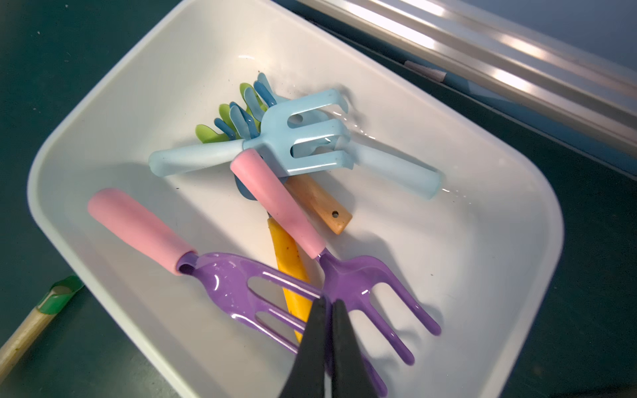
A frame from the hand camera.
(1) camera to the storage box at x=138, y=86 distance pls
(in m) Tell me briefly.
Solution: The storage box at x=138, y=86 appears at a camera distance of 0.194 m.
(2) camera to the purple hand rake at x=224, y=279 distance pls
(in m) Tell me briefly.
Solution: The purple hand rake at x=224, y=279 appears at a camera distance of 0.127 m.
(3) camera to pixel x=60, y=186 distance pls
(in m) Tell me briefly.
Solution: Pixel x=60, y=186 appears at a camera distance of 0.172 m.
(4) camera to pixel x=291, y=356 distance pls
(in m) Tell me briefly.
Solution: Pixel x=291, y=356 appears at a camera distance of 0.192 m.
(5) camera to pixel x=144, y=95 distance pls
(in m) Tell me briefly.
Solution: Pixel x=144, y=95 appears at a camera distance of 0.201 m.
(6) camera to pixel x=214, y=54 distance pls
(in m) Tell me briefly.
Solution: Pixel x=214, y=54 appears at a camera distance of 0.227 m.
